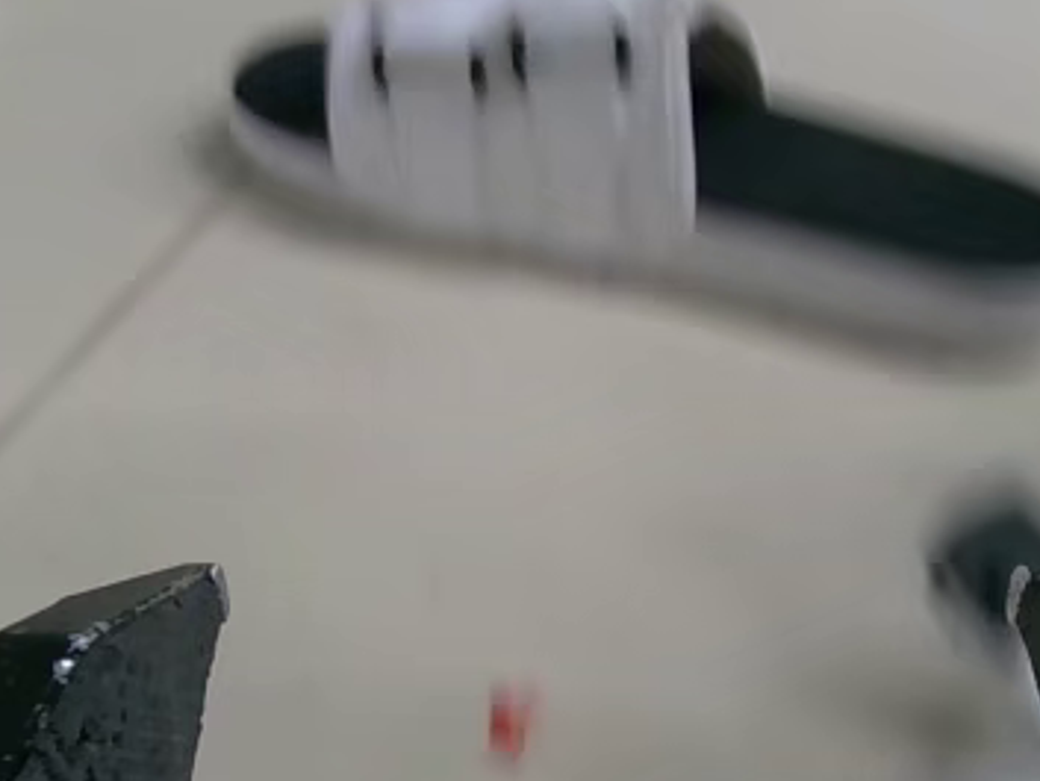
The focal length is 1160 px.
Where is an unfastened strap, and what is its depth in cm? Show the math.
Position in the image: (508, 101)
Edge pixels: (328, 96), (690, 101)
Apparent size = sqrt((690 - 328)^2 + (101 - 96)^2) = 362 px
Actual size ≈ 9.7 cm
Depth = focal length * actual size / apparent size = 1160 * 9.7 / 362 = 31.1 cm
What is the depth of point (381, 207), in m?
0.327
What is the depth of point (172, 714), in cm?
8.9
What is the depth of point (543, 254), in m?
0.327
